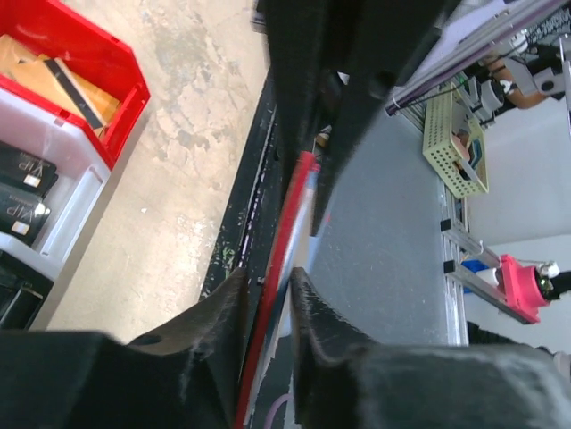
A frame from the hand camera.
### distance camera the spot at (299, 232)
Roughly 0.119 meters from the viewpoint.

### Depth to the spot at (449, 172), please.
I'd estimate 0.927 meters.

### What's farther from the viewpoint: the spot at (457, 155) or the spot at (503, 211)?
Probably the spot at (503, 211).

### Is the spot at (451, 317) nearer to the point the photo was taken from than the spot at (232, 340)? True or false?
false

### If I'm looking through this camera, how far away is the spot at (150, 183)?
Roughly 0.418 meters from the viewpoint.

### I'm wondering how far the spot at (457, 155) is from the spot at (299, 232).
Roughly 0.885 meters in a straight line.

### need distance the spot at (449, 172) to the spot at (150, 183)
Looks like 0.788 meters.

